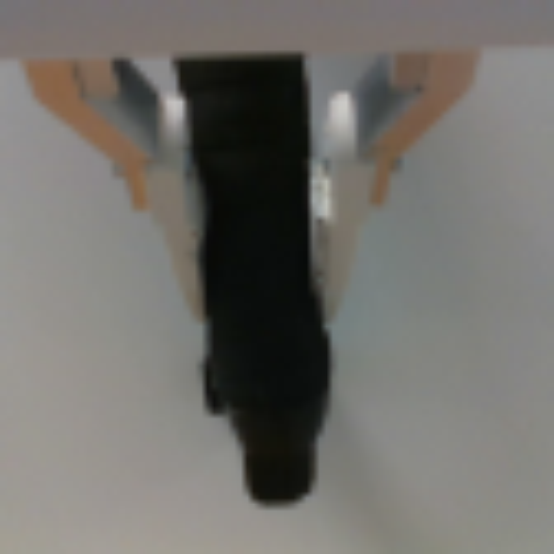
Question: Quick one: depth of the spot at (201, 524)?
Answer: 0.257 m

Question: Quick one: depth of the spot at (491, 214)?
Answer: 0.235 m

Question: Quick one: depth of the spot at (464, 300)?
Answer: 0.241 m

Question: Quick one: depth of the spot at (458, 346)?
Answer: 0.245 m

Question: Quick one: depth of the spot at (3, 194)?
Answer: 0.241 m

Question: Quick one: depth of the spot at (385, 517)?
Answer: 0.258 m

